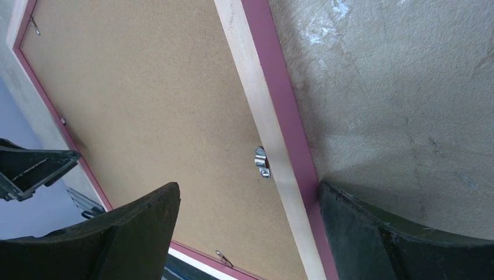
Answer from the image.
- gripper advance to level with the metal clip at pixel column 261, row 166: 0.8 inches
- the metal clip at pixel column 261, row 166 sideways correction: right: 0.4 inches
